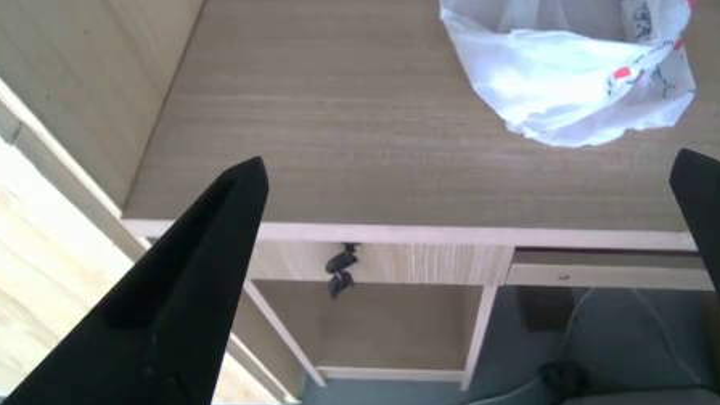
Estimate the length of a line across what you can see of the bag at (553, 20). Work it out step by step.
Physical size ≈ 21.1 cm
Endpoints: (444, 20), (687, 20)
Size in the image = 687 - 444 = 243 px
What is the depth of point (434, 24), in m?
0.55
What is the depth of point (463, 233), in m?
0.42
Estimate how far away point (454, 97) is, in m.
0.49
